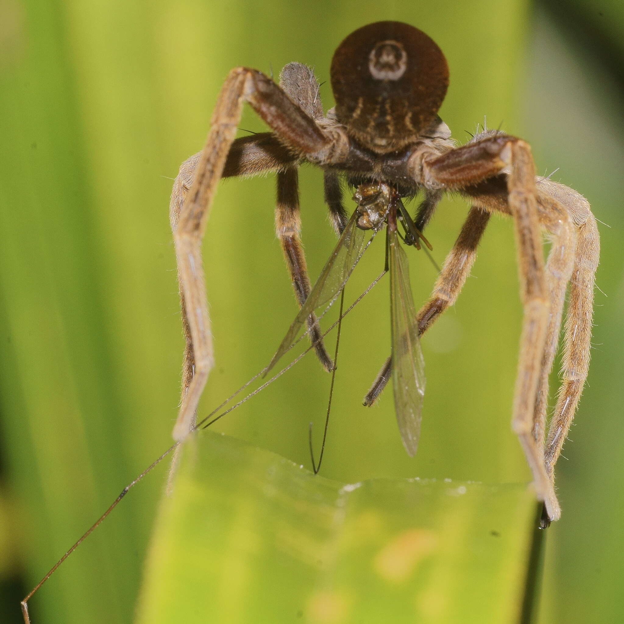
Jaw opening for the spider near (398, 167)? (Unit: cm)
2.8
At what distance from the camera does the spider near (398, 167) appear? (Unit: cm)
6.5
